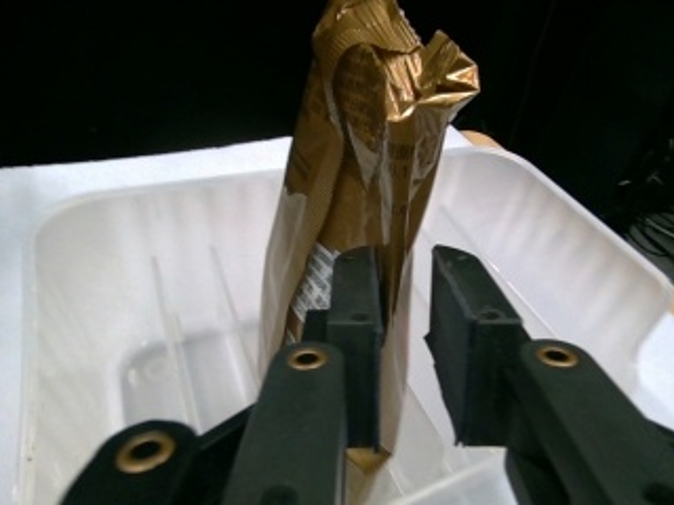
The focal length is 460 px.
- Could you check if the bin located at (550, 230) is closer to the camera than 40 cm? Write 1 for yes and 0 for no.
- 1
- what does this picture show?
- it shows a black gripper at a gold-brown foil package standing in a white plastic container.
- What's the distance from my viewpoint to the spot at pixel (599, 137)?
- 135.6 cm.
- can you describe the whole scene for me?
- a shiny gold-brown wrapped package stands upright in a white plastic container, with a black two-finger gripper reaching in from the bottom of the view. the container sits on a white surface, and the background is mostly black. some dark cables or wires show at the right edge.
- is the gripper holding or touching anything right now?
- its left finger is right up against the gold-brown package, but the jaws are open and don't look closed around it.
